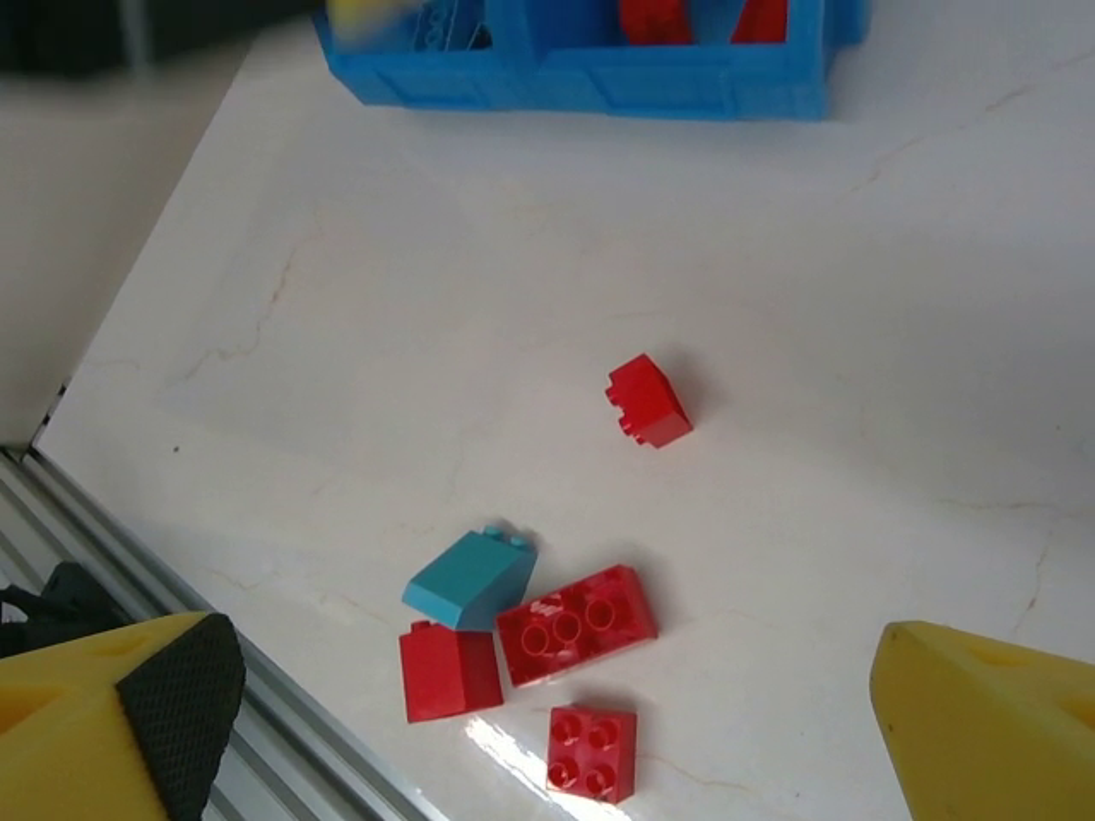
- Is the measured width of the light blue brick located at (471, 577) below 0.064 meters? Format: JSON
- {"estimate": true}
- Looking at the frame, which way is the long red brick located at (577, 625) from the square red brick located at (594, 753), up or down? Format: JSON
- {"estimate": "up"}
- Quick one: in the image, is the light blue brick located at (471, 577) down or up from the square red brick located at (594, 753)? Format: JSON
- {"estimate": "up"}
